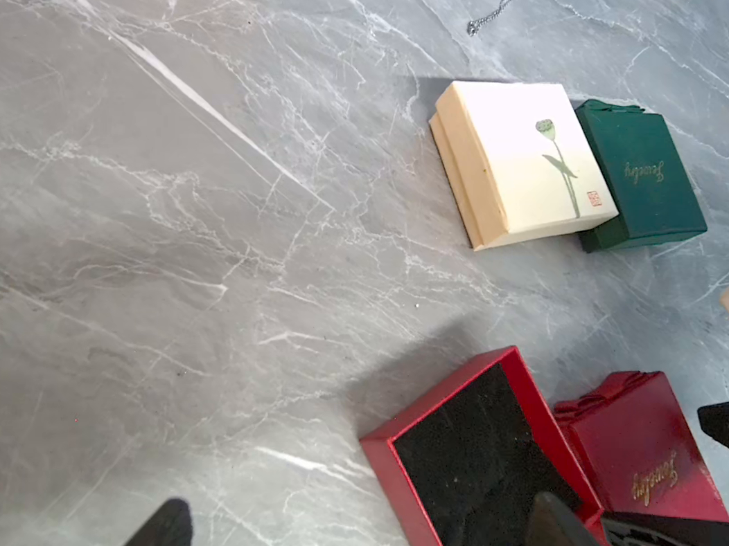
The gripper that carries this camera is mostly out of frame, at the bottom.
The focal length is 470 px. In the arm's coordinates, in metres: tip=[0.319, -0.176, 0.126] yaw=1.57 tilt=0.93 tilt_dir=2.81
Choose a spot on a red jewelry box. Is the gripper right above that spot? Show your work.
Red jewelry box: at (625, 425)
Going straight down, the gripper lands at: (254, 494)
Gap right in the picture ≈ 0.192 m
Gap up in the picture ≈ 0.028 m
Picture right, in the arm's axes = (cos(yaw), sin(yaw)) = (cos(1.57), sin(1.57)) = (0.001, 1.000)
Picture up, in the arm's axes = (-sin(yaw), cos(yaw)) = (-1.000, 0.001)
Move = gap right × picture right + gap up × picture up = 0.192 × (0.001, 1.000) + 0.028 × (-1.000, 0.001) = (-0.028, 0.192) m
Goal = tip + move = (0.319, -0.176) + (-0.028, 0.192) = (0.291, 0.016) m
Length of the move = √((-0.028)² + 0.192²) = 0.194 m
Lined up (within 0.02 m)? 0.194 ≥ 0.02, so no
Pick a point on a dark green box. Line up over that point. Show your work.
Dark green box: at (630, 140)
Going straight down, the gripper lands at: (254, 494)
Gap right in the picture ≈ 0.223 m
Gap up in the picture ≈ 0.197 m
Picture right, in the arm's axes = (cos(yaw), sin(yaw)) = (cos(1.57), sin(1.57)) = (0.001, 1.000)
Picture up, in the arm's axes = (-sin(yaw), cos(yaw)) = (-1.000, 0.001)
Move = gap right × picture right + gap up × picture up = 0.223 × (0.001, 1.000) + 0.197 × (-1.000, 0.001) = (-0.197, 0.223) m
Goal = tip + move = (0.319, -0.176) + (-0.197, 0.223) = (0.122, 0.047) m
Length of the move = √((-0.197)² + 0.223²) = 0.298 m
Lined up already (within 0.02 m)? 0.298 ≥ 0.02, so no
